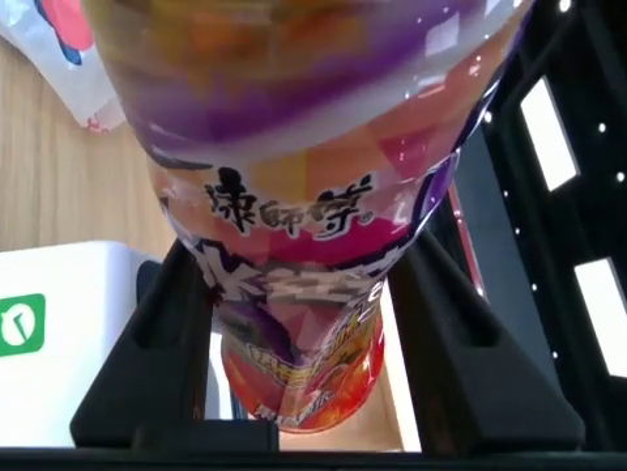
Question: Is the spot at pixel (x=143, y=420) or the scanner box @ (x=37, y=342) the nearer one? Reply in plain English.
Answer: When the spot at pixel (x=143, y=420) and the scanner box @ (x=37, y=342) are compared by distance to the camera, the closer is the spot at pixel (x=143, y=420).

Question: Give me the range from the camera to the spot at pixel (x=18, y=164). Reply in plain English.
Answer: The distance between the camera and the spot at pixel (x=18, y=164) comes out to 175 mm.

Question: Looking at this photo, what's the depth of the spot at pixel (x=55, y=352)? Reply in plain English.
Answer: The spot at pixel (x=55, y=352) lies at roughly 123 mm from the camera.

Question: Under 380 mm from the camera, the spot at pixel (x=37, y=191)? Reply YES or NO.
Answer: YES

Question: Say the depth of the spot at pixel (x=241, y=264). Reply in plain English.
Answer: In this image, the depth of the spot at pixel (x=241, y=264) is roughly 74 mm.

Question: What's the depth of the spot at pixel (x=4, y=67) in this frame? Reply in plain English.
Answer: From the lens, the spot at pixel (x=4, y=67) is about 176 mm away.

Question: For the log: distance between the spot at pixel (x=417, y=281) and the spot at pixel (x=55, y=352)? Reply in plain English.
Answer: As the crow flies, the spot at pixel (x=417, y=281) to the spot at pixel (x=55, y=352) is 108 mm.

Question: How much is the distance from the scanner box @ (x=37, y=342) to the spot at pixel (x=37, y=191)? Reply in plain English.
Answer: From the scanner box @ (x=37, y=342) to the spot at pixel (x=37, y=191) it is 90 mm.

